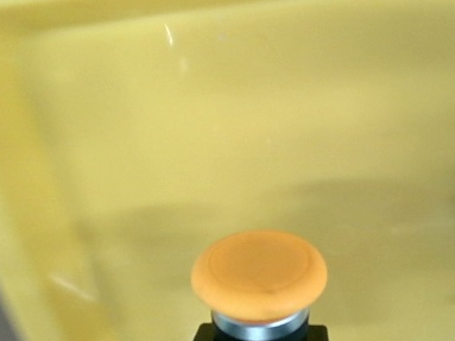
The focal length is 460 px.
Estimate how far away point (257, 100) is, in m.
0.184
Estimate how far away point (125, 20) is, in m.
0.165
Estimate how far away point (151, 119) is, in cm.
18.1
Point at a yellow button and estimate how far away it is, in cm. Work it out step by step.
Location: (260, 276)
Endpoints: (191, 276), (326, 276)
Span in the image = 326 - 191 = 135 px
True span ≈ 3.8 cm
Depth = focal length * true span / span in the image = 460 * 3.8 / 135 = 12.9 cm
